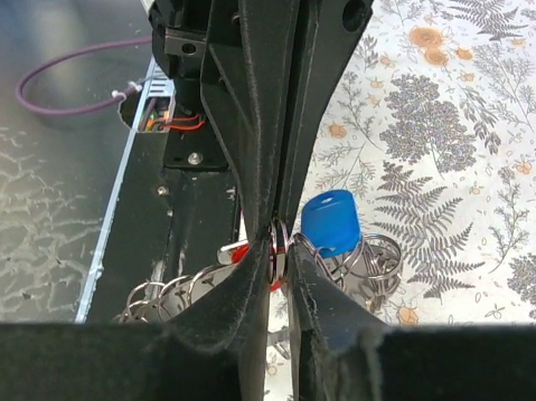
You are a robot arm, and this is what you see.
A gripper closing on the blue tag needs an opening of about 0.8 inches.
